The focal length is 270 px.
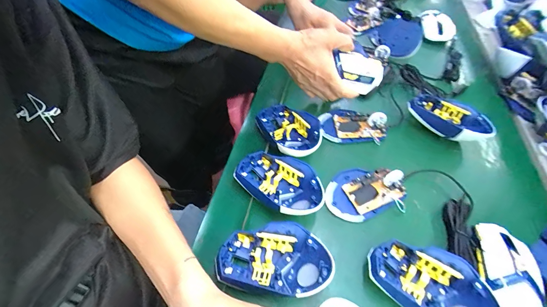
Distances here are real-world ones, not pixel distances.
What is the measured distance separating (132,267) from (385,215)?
0.313 metres

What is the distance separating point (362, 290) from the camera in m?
0.294

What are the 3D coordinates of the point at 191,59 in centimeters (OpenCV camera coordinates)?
(-16.6, -19.1, 54.4)

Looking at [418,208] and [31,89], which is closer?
[31,89]

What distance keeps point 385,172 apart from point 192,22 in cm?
30.8

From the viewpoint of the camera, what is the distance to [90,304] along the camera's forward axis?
0.272 meters

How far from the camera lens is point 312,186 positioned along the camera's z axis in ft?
1.124

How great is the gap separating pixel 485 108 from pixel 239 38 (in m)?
0.485

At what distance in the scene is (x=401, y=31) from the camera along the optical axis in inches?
21.67

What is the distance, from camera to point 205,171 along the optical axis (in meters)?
0.794

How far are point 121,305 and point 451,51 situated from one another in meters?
0.717

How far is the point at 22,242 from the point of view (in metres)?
0.212

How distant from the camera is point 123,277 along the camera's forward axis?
29.7cm

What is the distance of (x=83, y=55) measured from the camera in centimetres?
24.2

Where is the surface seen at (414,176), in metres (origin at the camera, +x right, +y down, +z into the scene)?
(0.198, 0.032, 0.378)

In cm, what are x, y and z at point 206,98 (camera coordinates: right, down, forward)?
(-17.8, -14.6, 71.7)

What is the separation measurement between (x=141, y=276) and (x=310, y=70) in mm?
343

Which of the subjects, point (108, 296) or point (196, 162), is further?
point (196, 162)

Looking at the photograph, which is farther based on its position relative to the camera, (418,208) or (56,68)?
(418,208)

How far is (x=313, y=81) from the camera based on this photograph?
40.6 cm

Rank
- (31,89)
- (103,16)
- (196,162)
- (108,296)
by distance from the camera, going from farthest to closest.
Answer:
(196,162), (103,16), (108,296), (31,89)

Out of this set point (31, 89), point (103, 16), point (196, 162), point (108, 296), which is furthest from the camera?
point (196, 162)

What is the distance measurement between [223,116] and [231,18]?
0.425 m
